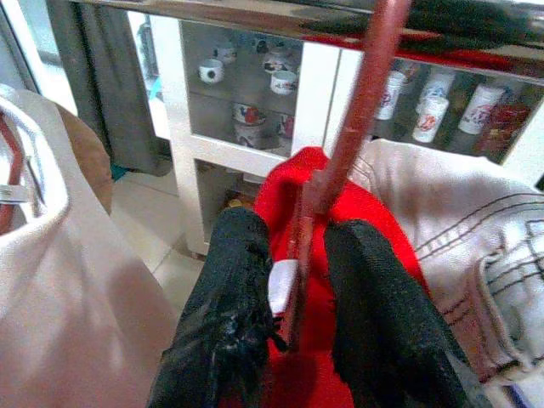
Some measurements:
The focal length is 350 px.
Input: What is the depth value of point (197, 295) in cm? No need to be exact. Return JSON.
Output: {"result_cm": 6}
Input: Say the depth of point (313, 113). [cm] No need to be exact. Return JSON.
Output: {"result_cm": 63}
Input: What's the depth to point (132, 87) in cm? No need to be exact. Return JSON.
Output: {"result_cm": 107}
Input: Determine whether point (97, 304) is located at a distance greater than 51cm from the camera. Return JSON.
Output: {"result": false}
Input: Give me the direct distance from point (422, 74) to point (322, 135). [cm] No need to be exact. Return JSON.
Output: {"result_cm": 23}
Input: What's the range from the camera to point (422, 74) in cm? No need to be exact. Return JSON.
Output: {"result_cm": 65}
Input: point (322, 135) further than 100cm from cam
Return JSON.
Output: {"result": false}
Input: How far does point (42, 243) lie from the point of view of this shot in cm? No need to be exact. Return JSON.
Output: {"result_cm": 19}
